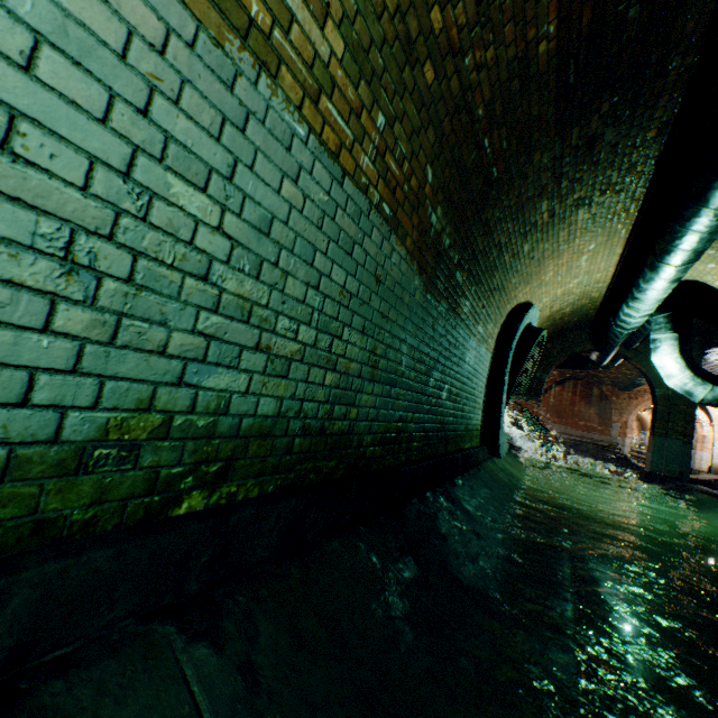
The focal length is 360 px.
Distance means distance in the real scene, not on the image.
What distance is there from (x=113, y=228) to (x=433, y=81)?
2312mm

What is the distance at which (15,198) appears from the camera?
0.81 m

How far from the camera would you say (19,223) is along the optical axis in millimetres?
819

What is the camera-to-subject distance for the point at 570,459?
22578 millimetres

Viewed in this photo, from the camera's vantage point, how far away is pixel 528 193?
4387 millimetres

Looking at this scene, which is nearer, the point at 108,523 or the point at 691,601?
the point at 108,523

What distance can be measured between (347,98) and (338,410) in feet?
5.35

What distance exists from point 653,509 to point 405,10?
918 centimetres

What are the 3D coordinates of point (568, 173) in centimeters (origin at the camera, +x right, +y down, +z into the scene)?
(260, -231, 446)

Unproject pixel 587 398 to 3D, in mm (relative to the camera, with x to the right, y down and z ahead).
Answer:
(15680, 2735, 24656)

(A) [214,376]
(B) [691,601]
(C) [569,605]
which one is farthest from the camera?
(B) [691,601]

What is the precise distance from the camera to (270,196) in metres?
1.45

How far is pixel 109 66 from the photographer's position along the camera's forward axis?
922mm

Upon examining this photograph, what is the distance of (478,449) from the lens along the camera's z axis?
6.09m

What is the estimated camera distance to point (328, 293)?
1.89m

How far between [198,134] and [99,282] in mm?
575

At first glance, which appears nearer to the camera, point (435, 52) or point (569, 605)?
point (435, 52)

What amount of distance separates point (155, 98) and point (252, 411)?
1.10 metres

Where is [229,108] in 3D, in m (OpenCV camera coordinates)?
(-0.44, -0.86, 1.23)

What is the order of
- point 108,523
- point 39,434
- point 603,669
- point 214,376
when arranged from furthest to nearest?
1. point 603,669
2. point 214,376
3. point 108,523
4. point 39,434

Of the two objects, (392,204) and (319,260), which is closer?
(319,260)

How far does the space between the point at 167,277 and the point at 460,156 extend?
9.15 feet

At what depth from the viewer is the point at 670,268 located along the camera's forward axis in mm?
5227
